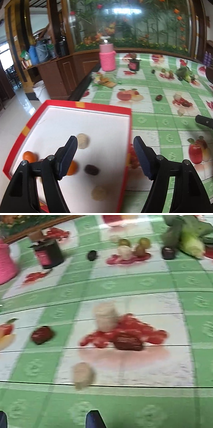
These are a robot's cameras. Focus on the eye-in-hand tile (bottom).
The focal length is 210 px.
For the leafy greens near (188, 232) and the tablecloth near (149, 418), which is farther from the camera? The leafy greens.
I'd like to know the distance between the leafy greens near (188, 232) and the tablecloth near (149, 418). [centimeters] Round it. 32 centimeters.
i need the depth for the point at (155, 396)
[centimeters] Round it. 16 centimeters.
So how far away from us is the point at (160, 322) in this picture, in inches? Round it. 9 inches.
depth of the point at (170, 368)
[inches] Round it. 7 inches.
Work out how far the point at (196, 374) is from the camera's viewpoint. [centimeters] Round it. 17 centimeters.
